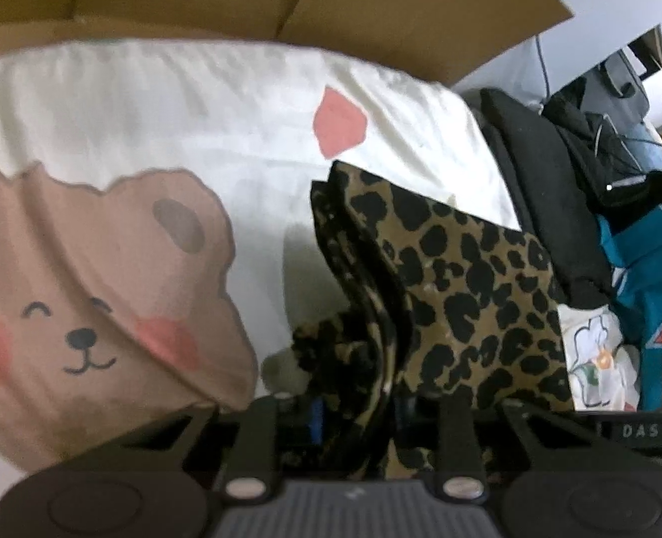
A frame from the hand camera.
Range to the cream sheet seen at (168,104)?
a: 24.1 centimetres b: 50.1 centimetres c: 5.6 centimetres d: 11.6 centimetres
=> a
Taking 3 centimetres as the threshold, is the surface at (247,457) beyond it from the camera?
a: Yes b: No
=> a
From the camera's viewpoint, is the surface at (421,0) closer in than the black garment seen at (539,179)?
a: Yes b: No
=> a
